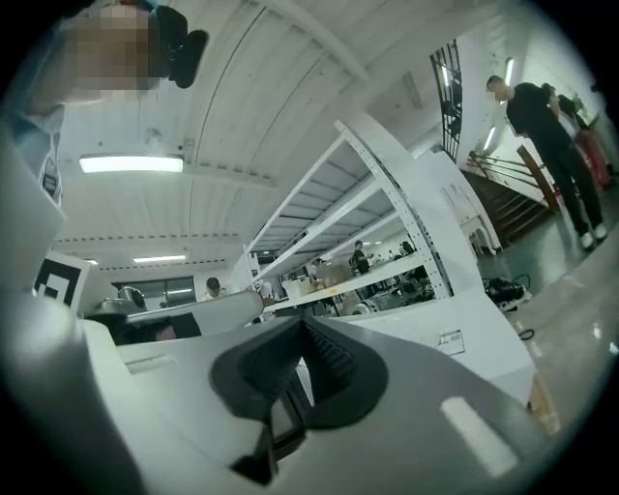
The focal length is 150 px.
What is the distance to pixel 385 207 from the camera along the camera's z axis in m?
1.032

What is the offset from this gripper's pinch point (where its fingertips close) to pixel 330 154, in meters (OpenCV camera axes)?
(0.160, -0.666, 0.765)

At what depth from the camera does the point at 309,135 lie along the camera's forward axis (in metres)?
1.649

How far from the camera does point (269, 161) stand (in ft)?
6.206

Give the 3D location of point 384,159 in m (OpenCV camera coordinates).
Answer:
(0.619, -0.699, 0.988)

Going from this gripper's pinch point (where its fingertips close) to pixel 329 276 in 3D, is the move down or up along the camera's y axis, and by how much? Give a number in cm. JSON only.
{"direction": "down", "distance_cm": 23.2}

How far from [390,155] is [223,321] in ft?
4.462

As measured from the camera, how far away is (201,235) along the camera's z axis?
9.401 feet

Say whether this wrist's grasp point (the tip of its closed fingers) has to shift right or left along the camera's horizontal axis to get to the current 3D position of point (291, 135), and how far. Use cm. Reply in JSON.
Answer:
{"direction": "left", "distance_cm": 19.7}

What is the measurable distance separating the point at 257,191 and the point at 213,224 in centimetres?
124.9

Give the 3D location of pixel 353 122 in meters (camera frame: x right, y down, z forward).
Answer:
(0.453, -1.215, 1.139)

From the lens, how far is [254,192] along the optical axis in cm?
238.1

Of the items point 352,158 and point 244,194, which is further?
point 244,194

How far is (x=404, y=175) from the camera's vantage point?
2.933ft

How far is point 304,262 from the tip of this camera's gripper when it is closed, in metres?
1.754

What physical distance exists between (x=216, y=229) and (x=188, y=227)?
0.602 m

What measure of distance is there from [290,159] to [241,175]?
753 mm

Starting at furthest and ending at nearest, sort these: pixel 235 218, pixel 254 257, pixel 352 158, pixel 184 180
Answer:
pixel 254 257
pixel 235 218
pixel 184 180
pixel 352 158

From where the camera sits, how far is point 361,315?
1356 millimetres

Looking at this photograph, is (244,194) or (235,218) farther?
(235,218)

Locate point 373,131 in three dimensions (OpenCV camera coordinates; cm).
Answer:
(58.0, -100.5, 101.1)

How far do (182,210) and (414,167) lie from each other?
3.122 meters

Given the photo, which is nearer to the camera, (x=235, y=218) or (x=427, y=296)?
(x=427, y=296)

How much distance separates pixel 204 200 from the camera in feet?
6.728

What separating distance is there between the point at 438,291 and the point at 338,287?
554 mm

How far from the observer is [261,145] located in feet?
5.275

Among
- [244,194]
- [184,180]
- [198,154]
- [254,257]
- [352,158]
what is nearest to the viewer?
[352,158]
